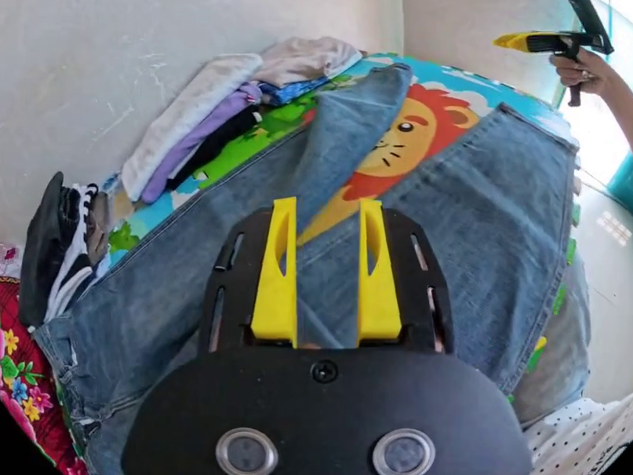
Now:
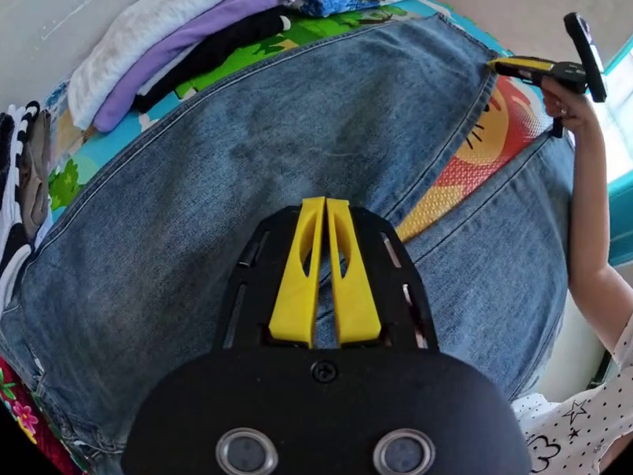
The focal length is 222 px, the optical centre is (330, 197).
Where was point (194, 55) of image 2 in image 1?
[200, 150]
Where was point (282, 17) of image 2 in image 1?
[254, 113]
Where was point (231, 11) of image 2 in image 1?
[217, 118]
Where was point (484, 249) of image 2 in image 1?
hidden
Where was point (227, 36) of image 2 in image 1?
[218, 135]
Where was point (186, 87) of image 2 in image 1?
[198, 172]
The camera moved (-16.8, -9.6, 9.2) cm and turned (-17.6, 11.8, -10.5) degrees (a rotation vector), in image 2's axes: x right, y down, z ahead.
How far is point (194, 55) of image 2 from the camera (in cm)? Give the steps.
Same point in image 1: (200, 150)
Lens distortion: too large to triangulate
Depth ≈ 27.4 cm
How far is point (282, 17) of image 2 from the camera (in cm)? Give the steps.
Same point in image 1: (254, 113)
Lens distortion: too large to triangulate
Depth ≈ 33.6 cm
